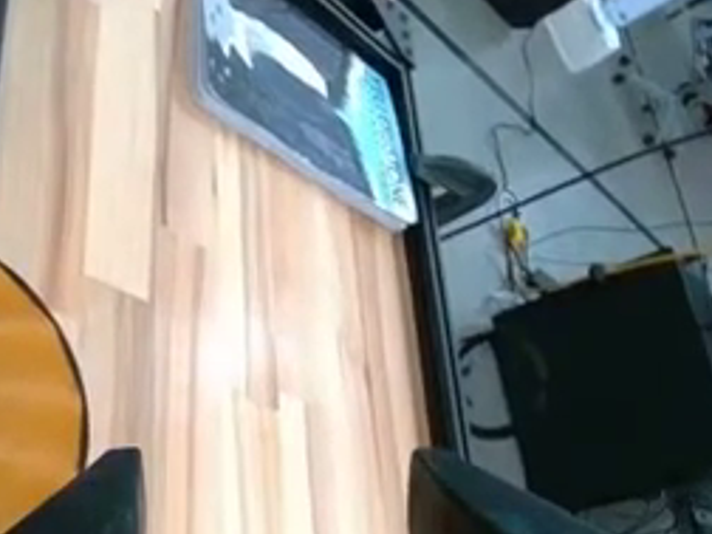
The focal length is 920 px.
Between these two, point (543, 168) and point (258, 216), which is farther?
point (543, 168)

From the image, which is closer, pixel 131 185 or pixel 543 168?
pixel 131 185

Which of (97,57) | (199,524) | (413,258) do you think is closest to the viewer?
(199,524)

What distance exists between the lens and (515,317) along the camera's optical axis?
9.233 ft

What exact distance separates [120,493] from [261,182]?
19.84 inches

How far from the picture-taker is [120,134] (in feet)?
1.593

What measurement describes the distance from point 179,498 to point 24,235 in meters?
0.142

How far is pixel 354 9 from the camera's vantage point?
2.554 feet

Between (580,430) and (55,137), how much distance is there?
2.329 m

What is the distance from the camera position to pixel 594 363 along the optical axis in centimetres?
263.0

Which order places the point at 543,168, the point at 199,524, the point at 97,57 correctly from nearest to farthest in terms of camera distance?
the point at 199,524 → the point at 97,57 → the point at 543,168

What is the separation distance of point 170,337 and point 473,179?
1.220 ft

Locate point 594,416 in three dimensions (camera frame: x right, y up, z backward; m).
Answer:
(0.627, -0.408, -2.581)

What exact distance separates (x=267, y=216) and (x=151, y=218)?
4.23 inches

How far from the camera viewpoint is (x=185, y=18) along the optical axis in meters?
0.581

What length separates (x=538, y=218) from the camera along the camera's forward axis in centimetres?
379.9

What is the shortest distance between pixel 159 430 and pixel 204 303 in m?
0.087

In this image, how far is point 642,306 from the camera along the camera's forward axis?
262.6 cm

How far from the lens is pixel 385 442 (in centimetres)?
58.4

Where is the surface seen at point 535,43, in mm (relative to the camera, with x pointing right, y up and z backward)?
(852, 1097, -4811)

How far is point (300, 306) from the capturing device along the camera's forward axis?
1.854 ft

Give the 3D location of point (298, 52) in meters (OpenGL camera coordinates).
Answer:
(-0.045, 0.155, -0.676)
